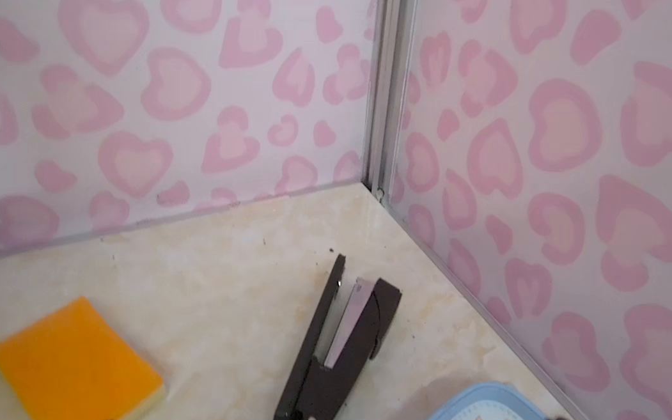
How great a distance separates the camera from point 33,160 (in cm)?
41.9

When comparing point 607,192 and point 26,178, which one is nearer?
point 607,192

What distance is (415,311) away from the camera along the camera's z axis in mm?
392

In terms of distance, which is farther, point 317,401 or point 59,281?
point 59,281

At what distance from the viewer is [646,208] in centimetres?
30.7

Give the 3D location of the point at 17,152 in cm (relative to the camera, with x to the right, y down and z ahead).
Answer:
(-30.7, -5.2, 40.9)

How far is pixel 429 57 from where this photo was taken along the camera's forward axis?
1.584 ft

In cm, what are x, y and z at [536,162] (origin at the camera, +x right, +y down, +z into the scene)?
(17.7, -3.9, 38.1)

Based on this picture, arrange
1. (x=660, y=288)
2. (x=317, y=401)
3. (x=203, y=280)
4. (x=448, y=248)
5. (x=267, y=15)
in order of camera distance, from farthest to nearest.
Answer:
(x=448, y=248) > (x=267, y=15) > (x=203, y=280) > (x=660, y=288) > (x=317, y=401)

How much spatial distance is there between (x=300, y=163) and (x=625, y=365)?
1.262 ft

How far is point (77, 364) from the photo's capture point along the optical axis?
309 millimetres

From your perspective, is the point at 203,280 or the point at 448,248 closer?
the point at 203,280

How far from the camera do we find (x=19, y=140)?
1.326 ft

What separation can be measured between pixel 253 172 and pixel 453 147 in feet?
0.784

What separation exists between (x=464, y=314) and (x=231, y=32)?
348mm

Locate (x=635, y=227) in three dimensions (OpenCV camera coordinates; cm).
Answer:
(21.8, 1.2, 31.6)

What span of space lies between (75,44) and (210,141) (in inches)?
6.10

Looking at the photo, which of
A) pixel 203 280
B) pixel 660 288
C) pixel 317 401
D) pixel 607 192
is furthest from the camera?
pixel 203 280

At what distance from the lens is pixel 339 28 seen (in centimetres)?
49.1

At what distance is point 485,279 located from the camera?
0.464 meters

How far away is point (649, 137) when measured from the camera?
297 millimetres

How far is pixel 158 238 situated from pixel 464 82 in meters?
0.353
